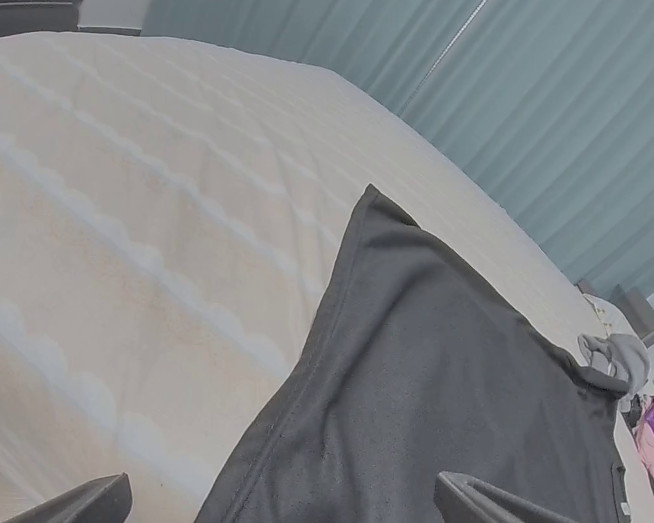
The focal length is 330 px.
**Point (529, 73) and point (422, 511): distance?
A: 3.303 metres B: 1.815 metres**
B

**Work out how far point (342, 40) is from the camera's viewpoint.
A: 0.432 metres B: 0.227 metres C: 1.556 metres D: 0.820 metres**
C

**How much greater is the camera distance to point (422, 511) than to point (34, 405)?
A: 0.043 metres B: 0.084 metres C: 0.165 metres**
A

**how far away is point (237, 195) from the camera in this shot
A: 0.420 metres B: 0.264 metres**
B

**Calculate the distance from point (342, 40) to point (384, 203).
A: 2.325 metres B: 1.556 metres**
B

